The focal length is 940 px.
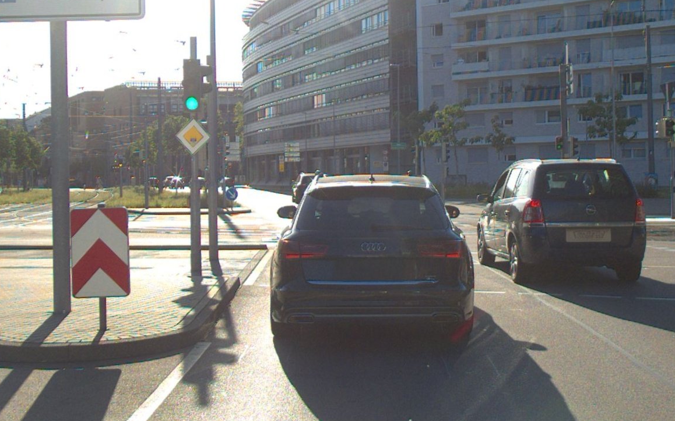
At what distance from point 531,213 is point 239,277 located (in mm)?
3907

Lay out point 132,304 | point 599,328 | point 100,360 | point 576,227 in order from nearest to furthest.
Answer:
point 100,360 < point 599,328 < point 132,304 < point 576,227

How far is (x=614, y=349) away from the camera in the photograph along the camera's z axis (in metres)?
7.90

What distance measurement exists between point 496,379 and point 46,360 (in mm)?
3716

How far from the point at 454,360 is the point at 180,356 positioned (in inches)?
90.8

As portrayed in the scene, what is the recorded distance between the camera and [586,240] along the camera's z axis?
38.2 feet

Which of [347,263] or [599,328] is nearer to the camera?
[347,263]

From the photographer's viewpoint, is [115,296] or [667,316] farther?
[667,316]

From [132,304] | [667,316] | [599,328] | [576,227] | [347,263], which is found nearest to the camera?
[347,263]

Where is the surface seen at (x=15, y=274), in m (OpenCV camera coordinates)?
(-5.00, 0.95, 14.98)

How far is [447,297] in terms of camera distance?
746cm

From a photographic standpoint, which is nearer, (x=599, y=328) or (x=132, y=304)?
(x=599, y=328)

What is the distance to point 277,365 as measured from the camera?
25.1ft

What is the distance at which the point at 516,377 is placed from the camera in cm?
697

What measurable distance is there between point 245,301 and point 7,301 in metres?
2.67

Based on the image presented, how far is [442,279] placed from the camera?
7.63 meters

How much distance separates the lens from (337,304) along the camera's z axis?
7.54m

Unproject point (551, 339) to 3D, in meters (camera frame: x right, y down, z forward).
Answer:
(1.92, 1.10, 8.41)

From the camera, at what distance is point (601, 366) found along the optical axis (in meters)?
7.35

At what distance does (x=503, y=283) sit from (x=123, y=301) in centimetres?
493

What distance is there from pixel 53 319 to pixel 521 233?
6.44 meters

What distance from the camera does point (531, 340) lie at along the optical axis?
8.35m

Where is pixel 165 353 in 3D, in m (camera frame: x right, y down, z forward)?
(-1.47, 1.16, 8.21)
